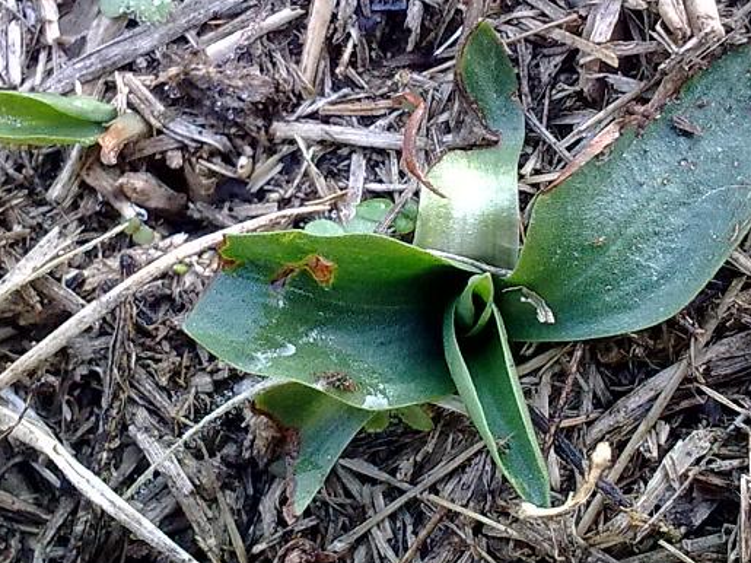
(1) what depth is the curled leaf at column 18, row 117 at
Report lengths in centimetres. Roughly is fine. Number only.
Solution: 19
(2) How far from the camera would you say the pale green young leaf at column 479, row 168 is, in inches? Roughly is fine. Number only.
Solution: 7
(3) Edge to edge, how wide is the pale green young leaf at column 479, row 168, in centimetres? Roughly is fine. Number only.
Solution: 1
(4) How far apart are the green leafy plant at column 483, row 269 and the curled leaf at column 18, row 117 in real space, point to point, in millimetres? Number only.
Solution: 64
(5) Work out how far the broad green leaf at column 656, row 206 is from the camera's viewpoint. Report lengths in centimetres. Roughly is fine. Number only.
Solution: 18
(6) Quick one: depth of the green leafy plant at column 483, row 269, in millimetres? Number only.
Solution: 176
